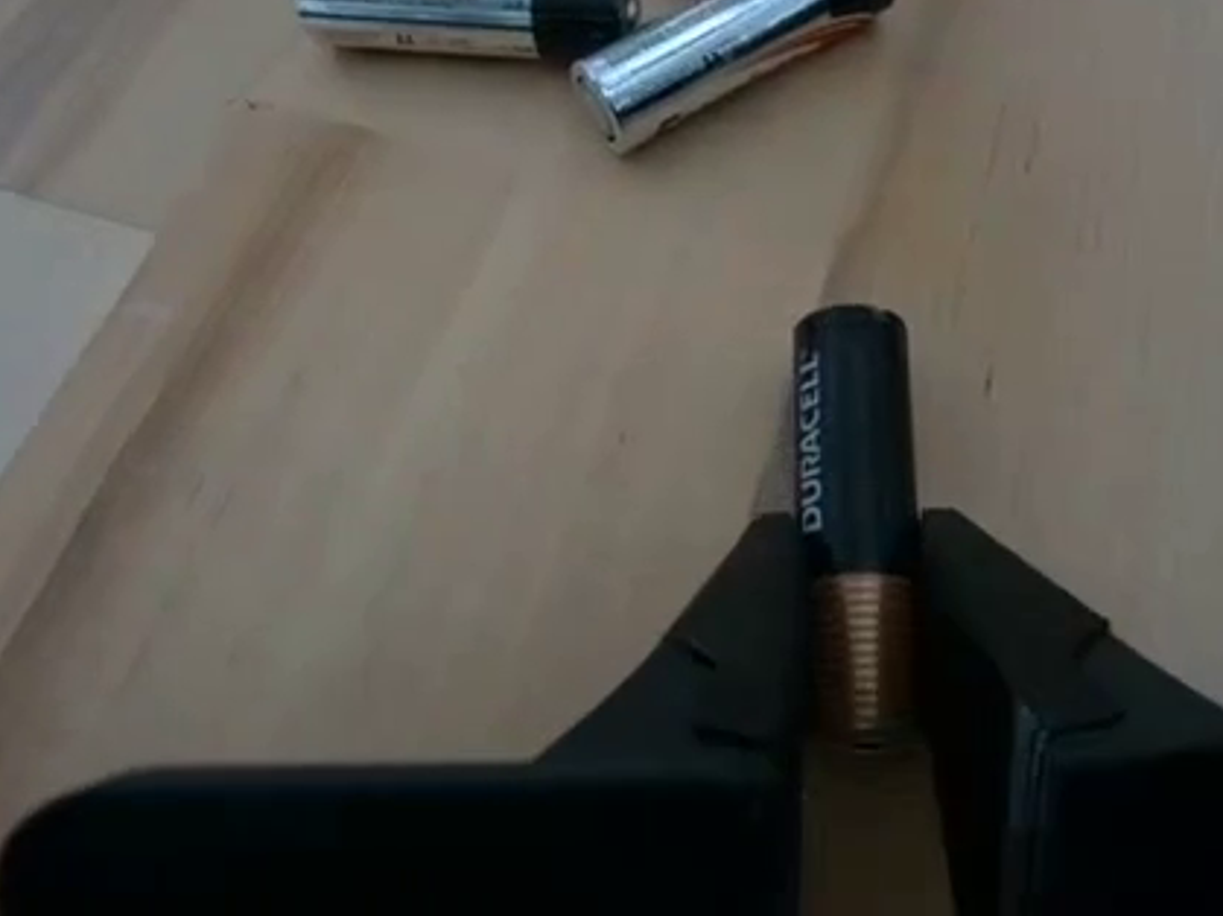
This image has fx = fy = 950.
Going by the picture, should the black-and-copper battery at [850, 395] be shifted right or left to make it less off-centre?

left

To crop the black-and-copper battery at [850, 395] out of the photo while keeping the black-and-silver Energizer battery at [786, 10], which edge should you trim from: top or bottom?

bottom

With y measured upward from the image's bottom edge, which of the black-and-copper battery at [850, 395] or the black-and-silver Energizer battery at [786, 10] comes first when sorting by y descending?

the black-and-silver Energizer battery

